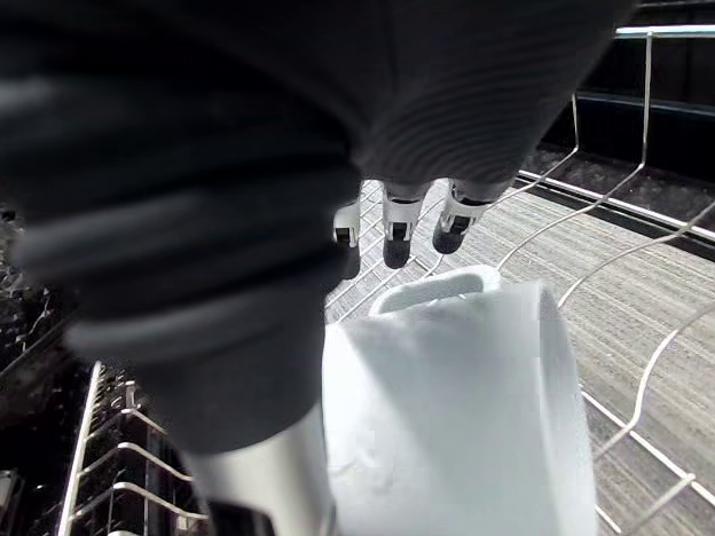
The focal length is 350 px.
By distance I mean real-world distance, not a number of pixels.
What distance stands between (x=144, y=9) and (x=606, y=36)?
67 mm

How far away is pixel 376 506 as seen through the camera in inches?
3.37

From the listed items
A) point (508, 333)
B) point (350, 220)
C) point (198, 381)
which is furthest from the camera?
point (350, 220)

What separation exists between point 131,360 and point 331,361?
0.218ft

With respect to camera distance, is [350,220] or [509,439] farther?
[350,220]

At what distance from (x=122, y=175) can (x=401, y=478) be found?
9.0 cm

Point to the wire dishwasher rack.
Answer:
(644,368)

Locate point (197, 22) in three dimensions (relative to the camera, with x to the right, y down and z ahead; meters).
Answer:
(-0.018, -0.028, 0.040)

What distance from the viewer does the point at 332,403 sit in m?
0.10

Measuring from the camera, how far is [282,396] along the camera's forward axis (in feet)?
0.19

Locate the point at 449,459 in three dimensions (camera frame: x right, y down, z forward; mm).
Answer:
(24, 49, 88)

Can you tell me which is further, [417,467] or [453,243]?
[453,243]

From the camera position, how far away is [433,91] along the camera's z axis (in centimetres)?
6.3

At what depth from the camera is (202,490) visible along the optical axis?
64 millimetres

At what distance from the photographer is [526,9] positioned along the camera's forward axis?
0.05 metres

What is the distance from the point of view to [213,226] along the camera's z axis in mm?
46

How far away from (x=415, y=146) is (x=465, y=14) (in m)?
0.03

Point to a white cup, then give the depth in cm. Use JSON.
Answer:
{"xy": [471, 415], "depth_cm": 9.2}

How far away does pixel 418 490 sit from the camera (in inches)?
3.37
